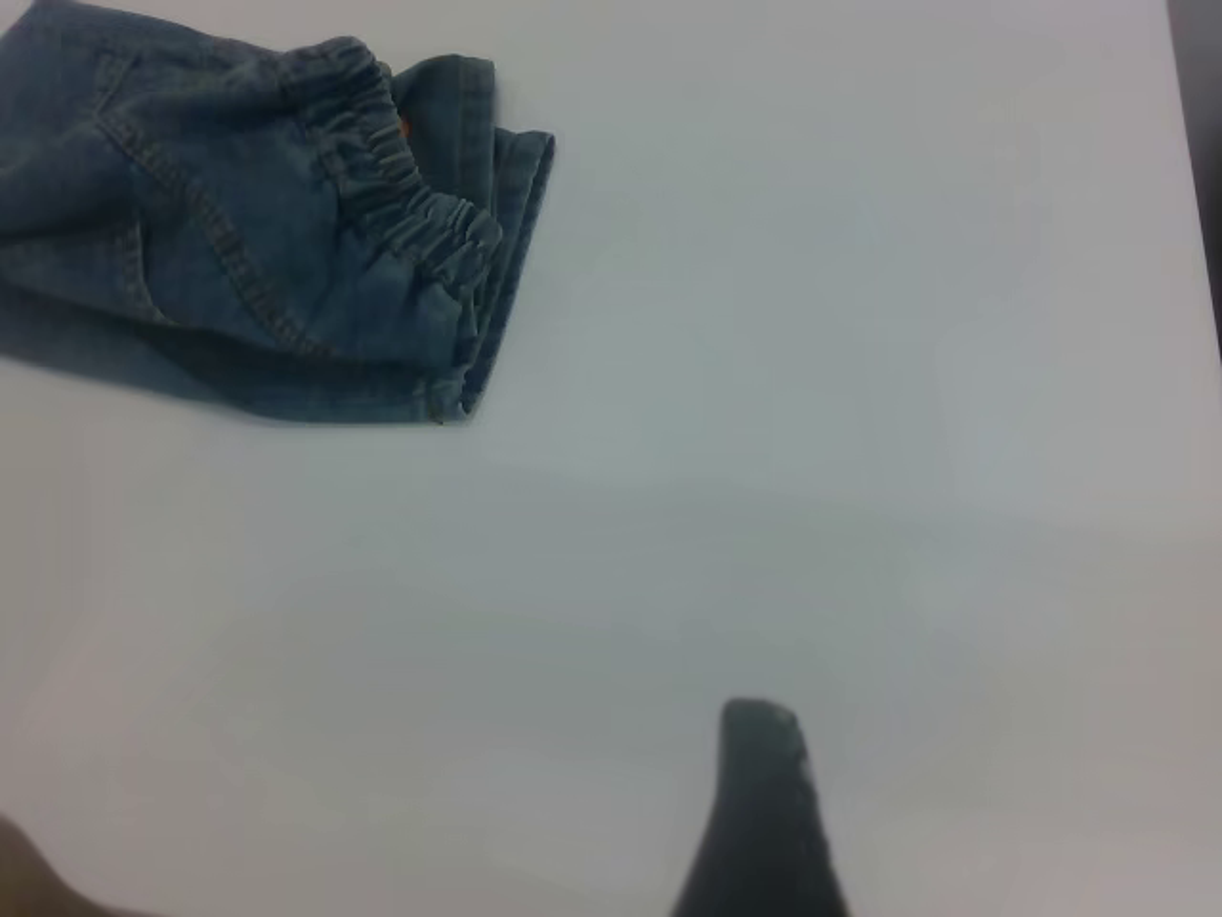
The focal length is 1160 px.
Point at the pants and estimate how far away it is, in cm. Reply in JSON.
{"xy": [249, 230], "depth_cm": 47.7}
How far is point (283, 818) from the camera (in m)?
0.406
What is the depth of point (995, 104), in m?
0.619
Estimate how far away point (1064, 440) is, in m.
0.500
